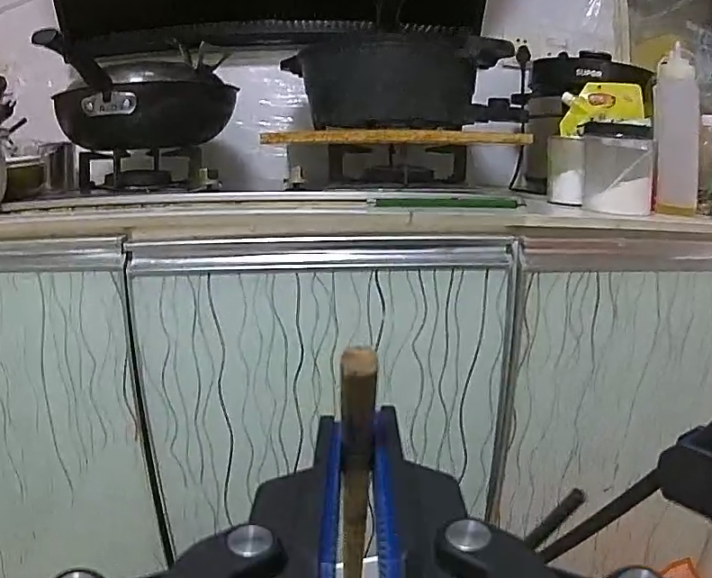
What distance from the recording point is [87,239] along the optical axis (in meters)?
0.591

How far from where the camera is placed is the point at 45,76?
41.89 inches

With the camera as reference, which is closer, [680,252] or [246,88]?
[680,252]

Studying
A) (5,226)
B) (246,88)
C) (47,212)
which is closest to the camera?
(5,226)

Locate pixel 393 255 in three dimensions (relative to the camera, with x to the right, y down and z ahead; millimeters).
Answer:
(42, -37, 613)

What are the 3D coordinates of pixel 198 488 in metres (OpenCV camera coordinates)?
(-0.206, 0.260, 0.671)

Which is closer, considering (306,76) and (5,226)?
(5,226)

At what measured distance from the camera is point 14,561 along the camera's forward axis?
0.698m

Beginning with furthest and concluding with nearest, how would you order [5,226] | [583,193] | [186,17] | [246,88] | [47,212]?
1. [246,88]
2. [186,17]
3. [583,193]
4. [47,212]
5. [5,226]

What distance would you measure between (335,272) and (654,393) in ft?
1.497

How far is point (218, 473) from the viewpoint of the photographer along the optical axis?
0.667 m

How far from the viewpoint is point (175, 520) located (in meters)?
0.682

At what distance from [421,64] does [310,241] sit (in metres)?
0.364

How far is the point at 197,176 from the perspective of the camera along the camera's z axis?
0.867m

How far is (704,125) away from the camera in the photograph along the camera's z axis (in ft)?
2.323

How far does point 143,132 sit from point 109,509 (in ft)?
1.831

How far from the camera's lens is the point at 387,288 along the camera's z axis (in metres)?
0.621

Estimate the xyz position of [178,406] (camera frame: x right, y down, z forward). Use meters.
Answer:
(-0.217, 0.143, 0.643)

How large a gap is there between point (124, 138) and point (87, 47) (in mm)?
433

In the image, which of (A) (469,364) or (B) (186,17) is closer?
(A) (469,364)

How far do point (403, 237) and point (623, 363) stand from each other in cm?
32.7

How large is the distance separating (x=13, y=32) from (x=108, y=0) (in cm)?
32.6

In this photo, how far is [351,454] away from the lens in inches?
4.35
